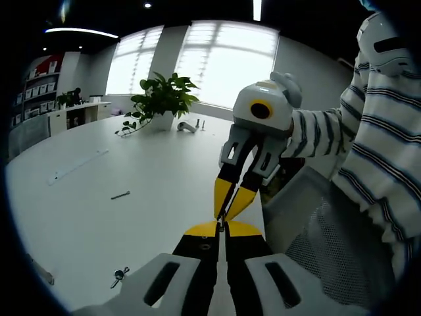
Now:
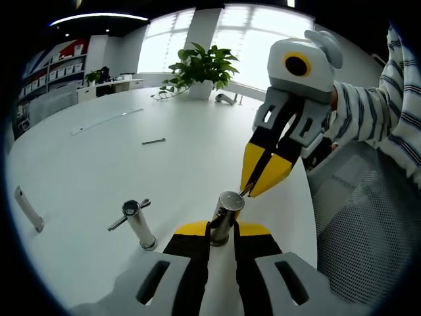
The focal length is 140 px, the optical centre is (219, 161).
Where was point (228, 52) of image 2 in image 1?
[188, 80]
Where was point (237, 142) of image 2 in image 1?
[194, 184]
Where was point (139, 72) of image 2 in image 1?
[107, 93]
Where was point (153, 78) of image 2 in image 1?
[120, 100]
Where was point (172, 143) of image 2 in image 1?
[136, 195]
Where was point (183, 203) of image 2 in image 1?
[152, 254]
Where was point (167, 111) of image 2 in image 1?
[130, 152]
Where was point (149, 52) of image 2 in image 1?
[117, 73]
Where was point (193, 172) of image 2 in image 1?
[156, 225]
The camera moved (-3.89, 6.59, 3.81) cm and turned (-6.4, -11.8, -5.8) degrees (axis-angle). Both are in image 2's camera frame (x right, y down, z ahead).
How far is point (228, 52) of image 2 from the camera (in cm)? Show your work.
Match in image 1: (188, 80)
Lens distortion: too large to triangulate
Estimated depth: about 61.3 cm
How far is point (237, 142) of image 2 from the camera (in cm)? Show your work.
Match in image 1: (194, 184)
Lens distortion: small
Without the rotation = (194, 184) rotated by (6.4, 11.8, 5.8) degrees = (222, 167)
Shift in y = 167 - 142 = 25 px
Pixels from centre = 167 - 161 = 6 px
Depth = (focal length * move down - pixels from centre * move ahead) / shift = (140 * 6.59 - 6 * 3.81) / 25 = (922.6 - 22.86) / 25 = 899.74 / 25 = 36.0 cm
